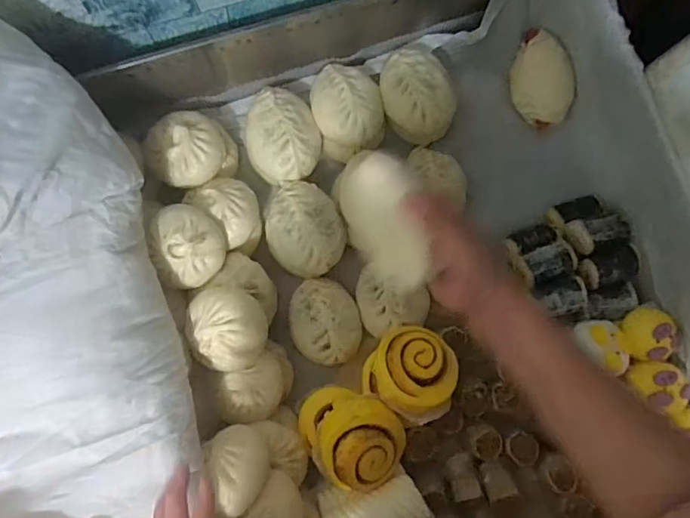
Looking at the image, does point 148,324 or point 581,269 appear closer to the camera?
point 148,324

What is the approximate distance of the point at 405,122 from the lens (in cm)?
63.1

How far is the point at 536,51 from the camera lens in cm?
64.5

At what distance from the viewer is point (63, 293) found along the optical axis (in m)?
0.46

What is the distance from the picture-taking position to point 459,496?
61.4 centimetres

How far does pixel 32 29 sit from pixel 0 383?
1.098 feet

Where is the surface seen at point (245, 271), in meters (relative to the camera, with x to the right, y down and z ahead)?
(-0.117, 0.015, 0.590)

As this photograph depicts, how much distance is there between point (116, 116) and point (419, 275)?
633 millimetres

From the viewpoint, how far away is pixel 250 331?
1.786 ft

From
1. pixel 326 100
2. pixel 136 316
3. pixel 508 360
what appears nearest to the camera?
pixel 508 360

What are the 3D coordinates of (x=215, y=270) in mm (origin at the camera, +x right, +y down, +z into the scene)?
(-150, 14, 579)

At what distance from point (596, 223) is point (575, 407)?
0.32 m

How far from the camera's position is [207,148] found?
59.5cm

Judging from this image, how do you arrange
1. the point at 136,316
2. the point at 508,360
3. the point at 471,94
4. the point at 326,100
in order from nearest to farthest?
1. the point at 508,360
2. the point at 136,316
3. the point at 326,100
4. the point at 471,94

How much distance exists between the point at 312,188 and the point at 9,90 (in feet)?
1.04

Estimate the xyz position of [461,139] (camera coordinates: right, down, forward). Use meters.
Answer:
(0.169, -0.173, 0.722)

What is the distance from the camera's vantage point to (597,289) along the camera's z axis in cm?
63.6

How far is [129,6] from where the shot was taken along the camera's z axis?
1.671 ft

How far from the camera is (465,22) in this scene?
0.65 metres

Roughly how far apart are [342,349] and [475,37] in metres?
0.45

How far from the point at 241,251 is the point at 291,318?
0.11 meters

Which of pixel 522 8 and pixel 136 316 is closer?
pixel 136 316
